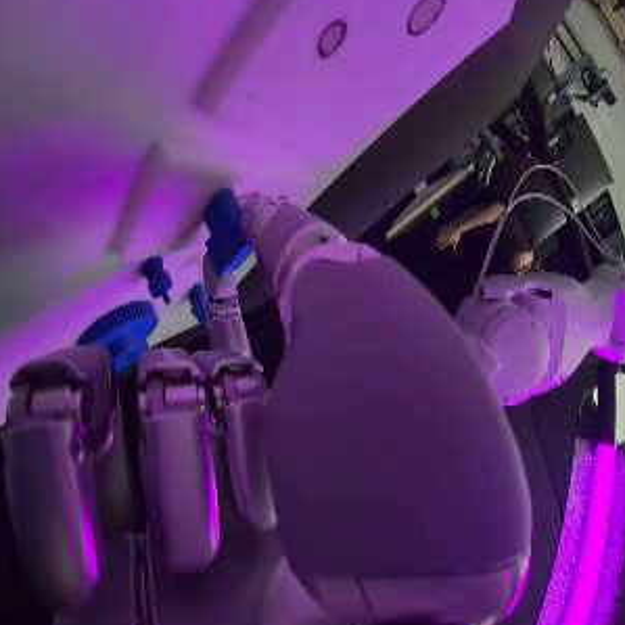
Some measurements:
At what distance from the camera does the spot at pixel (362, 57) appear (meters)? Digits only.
0.100
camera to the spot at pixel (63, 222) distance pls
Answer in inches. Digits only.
2.8
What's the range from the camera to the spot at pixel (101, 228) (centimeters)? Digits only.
8.8
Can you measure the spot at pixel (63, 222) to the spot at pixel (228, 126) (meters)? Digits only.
0.064
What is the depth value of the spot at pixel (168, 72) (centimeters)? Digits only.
6.1
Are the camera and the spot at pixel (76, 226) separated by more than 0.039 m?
Yes.
